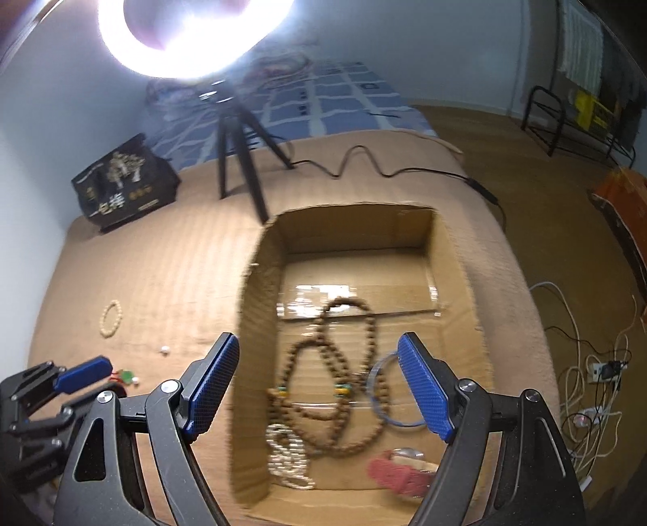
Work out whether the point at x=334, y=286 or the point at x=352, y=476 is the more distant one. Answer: The point at x=334, y=286.
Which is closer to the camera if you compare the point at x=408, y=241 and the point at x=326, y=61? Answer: The point at x=408, y=241.
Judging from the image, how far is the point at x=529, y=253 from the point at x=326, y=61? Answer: 135.4 cm.
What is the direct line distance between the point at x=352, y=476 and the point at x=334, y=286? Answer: 18.0 cm.
